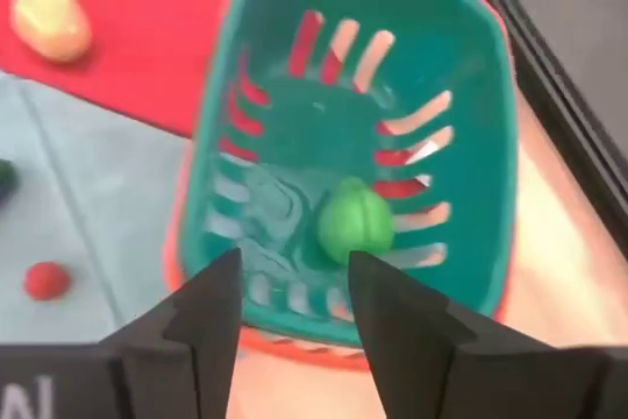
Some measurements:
If this photo were rotated a quarter turn counterclockwise, would the green fruit at 355,220 end up above or below the red berry? Above
Which of the red berry or the green fruit at 355,220 would a right-to-left scan of the image pass over second? The red berry
If the robot must push one through a tight opening, which is the safer choice, the red berry or the green fruit at 355,220? The red berry
Held at the same distance in front of a wrist camera, which would block more of the view, the red berry or the green fruit at 355,220? The green fruit
